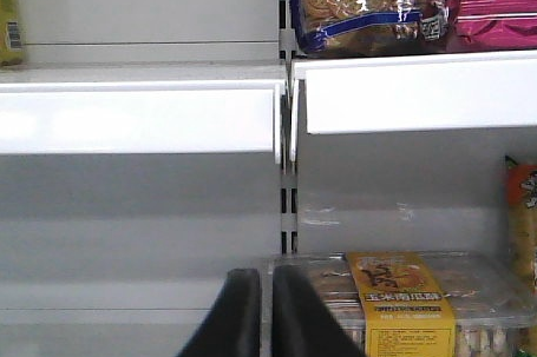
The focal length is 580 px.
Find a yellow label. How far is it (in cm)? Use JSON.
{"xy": [406, 308], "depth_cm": 48.1}
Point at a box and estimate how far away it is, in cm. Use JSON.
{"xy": [490, 302], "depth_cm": 49.8}
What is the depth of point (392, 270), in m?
0.555
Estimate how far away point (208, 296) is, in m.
0.647
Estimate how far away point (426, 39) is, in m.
0.422
